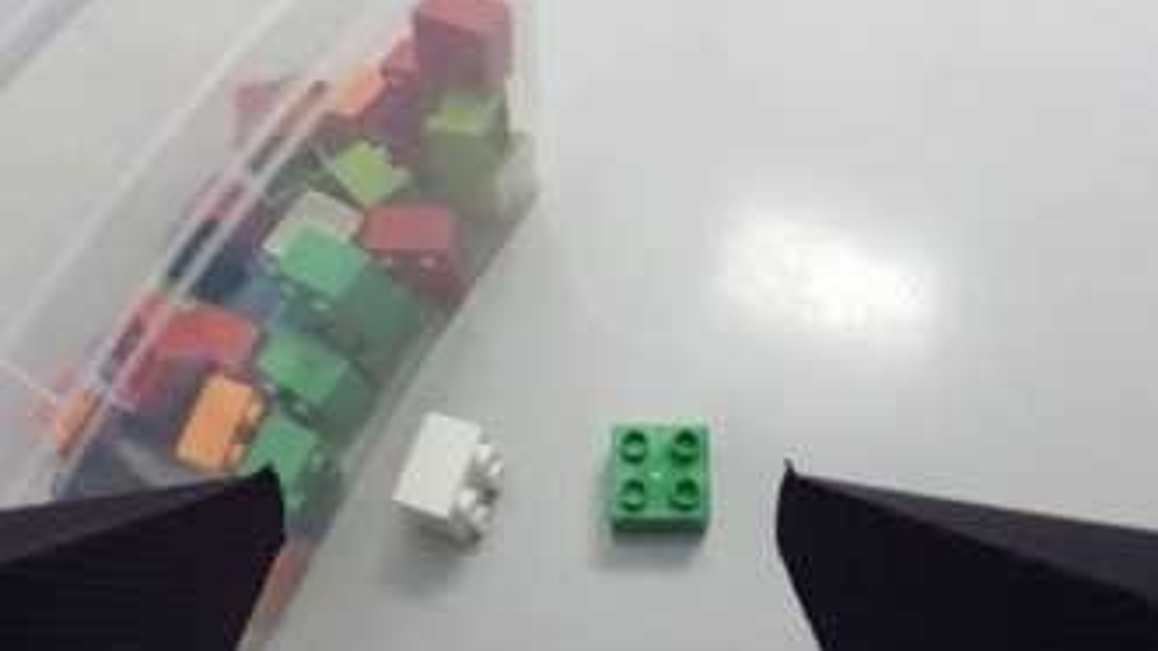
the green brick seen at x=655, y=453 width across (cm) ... 3
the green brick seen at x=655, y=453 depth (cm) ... 24
